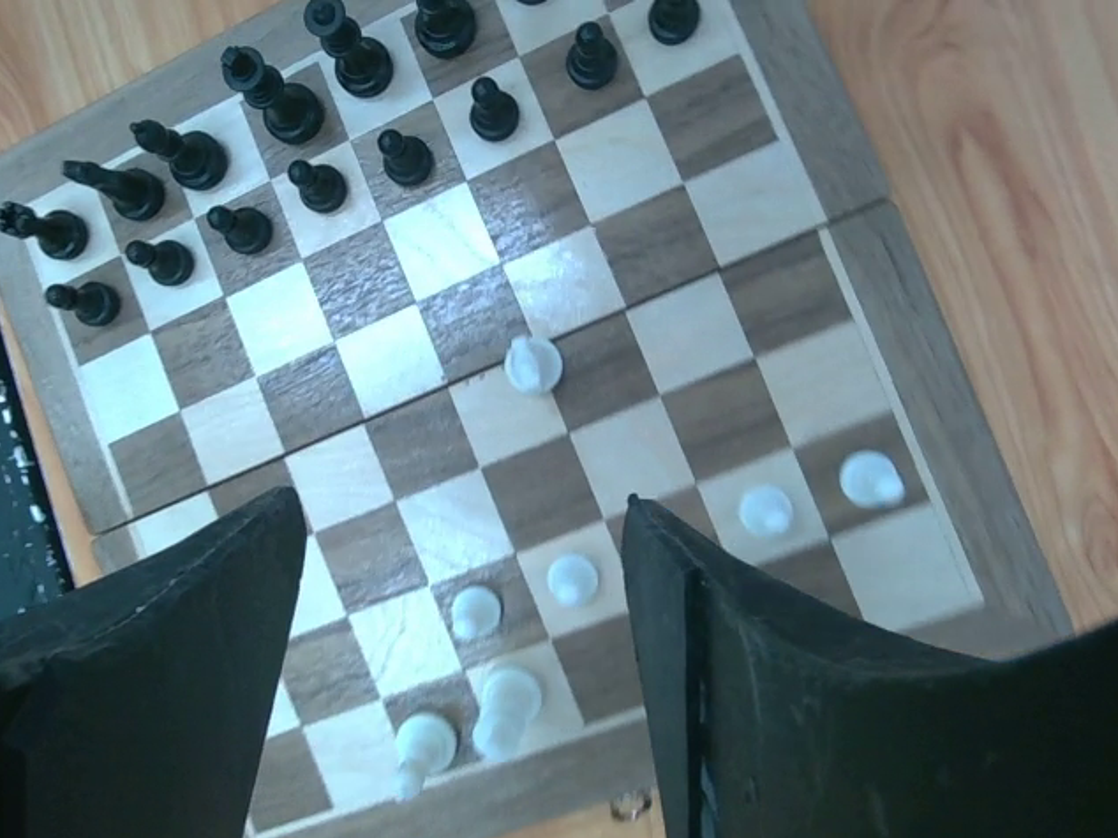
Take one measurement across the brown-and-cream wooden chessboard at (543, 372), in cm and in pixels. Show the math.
Physical span: about 28.6 cm
Edge pixels: (101, 557), (902, 223)
Span in the image = sqrt((902 - 101)^2 + (557 - 223)^2) = 868 px
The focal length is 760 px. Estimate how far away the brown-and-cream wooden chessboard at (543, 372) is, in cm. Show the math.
Depth = focal length * physical span / span in the image = 760 * 28.6 / 868 = 25.0 cm
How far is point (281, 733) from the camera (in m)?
0.260
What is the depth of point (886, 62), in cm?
24.7
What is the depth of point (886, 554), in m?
0.227
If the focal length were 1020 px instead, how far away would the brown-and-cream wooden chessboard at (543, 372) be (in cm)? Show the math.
Depth = focal length * physical span / span in the image = 1020 * 28.6 / 868 = 33.6 cm
